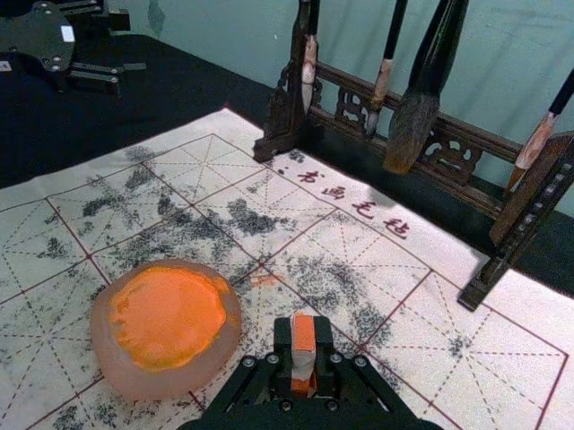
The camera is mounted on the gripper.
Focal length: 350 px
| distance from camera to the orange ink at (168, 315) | 22.9 cm |
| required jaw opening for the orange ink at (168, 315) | 6.8 cm |
